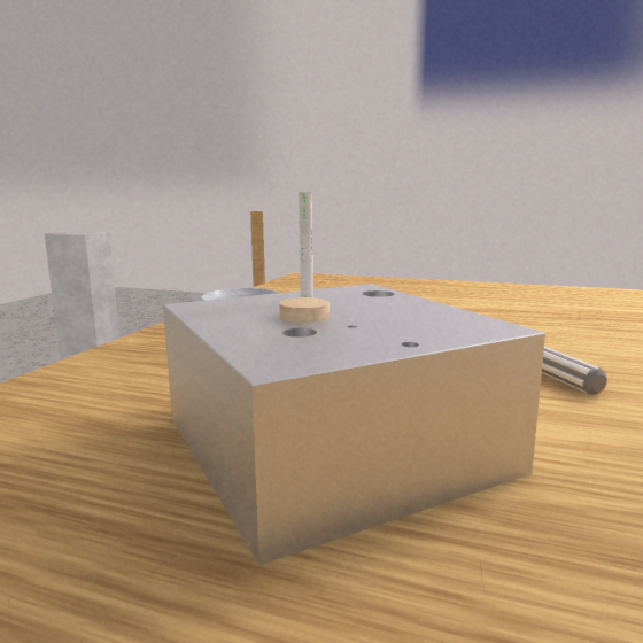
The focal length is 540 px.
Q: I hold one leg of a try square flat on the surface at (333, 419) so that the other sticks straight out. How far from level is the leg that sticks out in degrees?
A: 0
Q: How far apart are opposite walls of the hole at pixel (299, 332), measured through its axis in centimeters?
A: 1.7
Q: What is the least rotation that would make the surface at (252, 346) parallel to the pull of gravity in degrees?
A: 90
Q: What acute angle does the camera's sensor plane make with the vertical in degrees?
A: 14
